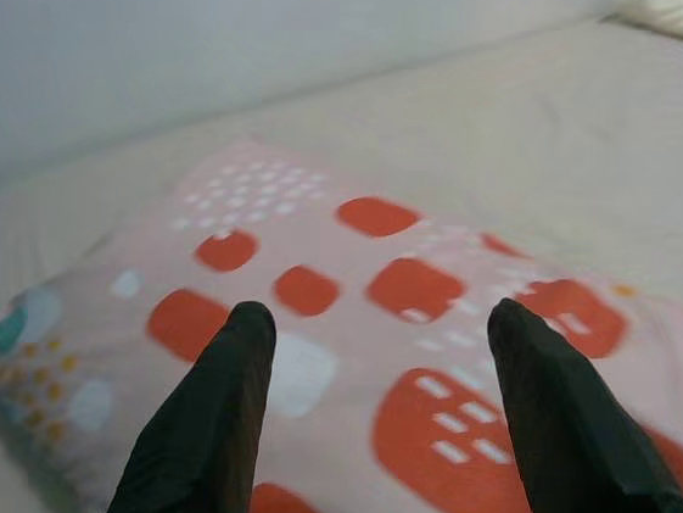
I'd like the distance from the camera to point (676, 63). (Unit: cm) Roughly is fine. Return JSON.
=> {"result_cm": 82}
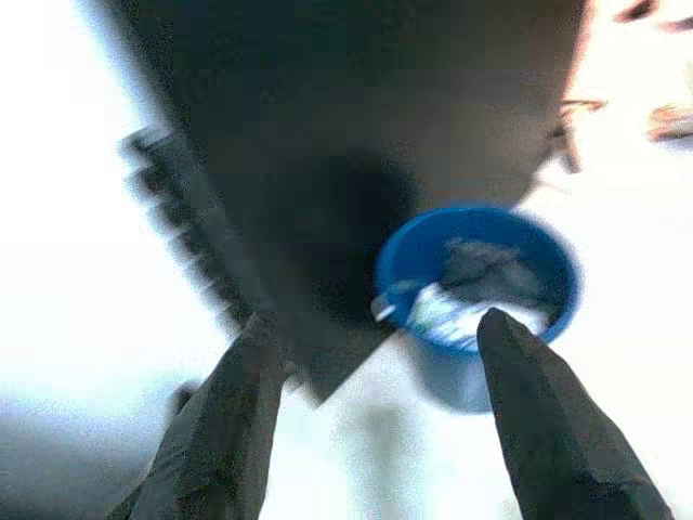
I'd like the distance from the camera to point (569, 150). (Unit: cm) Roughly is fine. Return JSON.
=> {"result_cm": 113}
